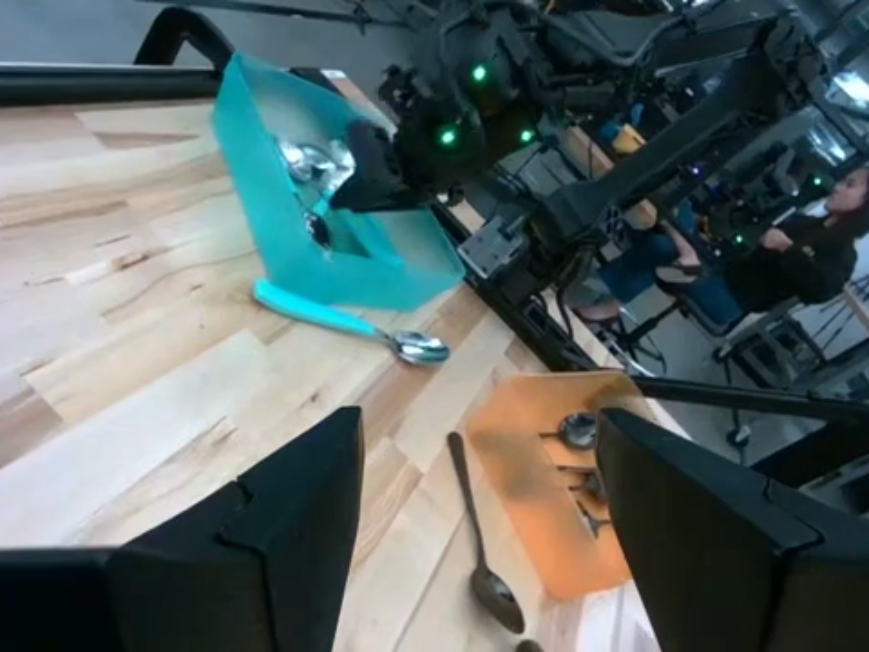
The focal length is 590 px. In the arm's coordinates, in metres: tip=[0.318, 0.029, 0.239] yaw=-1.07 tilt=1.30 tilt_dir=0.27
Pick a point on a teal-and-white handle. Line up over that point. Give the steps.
Teal-and-white handle: pixel (279, 299)
Where the gripper would land: below the image
Error right in the image ≈ 0.023 m
Error up in the image ≈ 0.295 m
Image right, in the arm's axes = (cos(yaw), sin(yaw)) = (cos(-1.07), sin(-1.07)) = (0.480, -0.877)
Image up, in the arm's axes = (-sin(yaw), cos(yaw)) = (0.877, 0.480)
Move = error right × image right + error up × image up = 0.023 × (0.480, -0.877) + 0.295 × (0.877, 0.480) = (0.270, 0.121) m
Goal = tip + move = (0.318, 0.029) + (0.270, 0.121) = (0.588, 0.150) m
Length of the move = √(0.270² + 0.121²) = 0.296 m
Already lined up (within 0.02 m)? 0.296 ≥ 0.02, so no
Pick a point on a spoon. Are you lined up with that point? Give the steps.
Spoon: pixel (419, 350)
Where the gripper would land: below the image
Error right in the image ≈ 0.160 m
Error up in the image ≈ 0.331 m
Image right, in the arm's axes = (cos(yaw), sin(yaw)) = (cos(-1.07), sin(-1.07)) = (0.480, -0.877)
Image up, in the arm's axes = (-sin(yaw), cos(yaw)) = (0.877, 0.480)
Move = error right × image right + error up × image up = 0.160 × (0.480, -0.877) + 0.331 × (0.877, 0.480) = (0.367, 0.019) m
Goal = tip + move = (0.318, 0.029) + (0.367, 0.019) = (0.685, 0.048) m
Length of the move = √(0.367² + 0.019²) = 0.367 m
Lined up (within 0.02 m)? 0.367 ≥ 0.02, so no
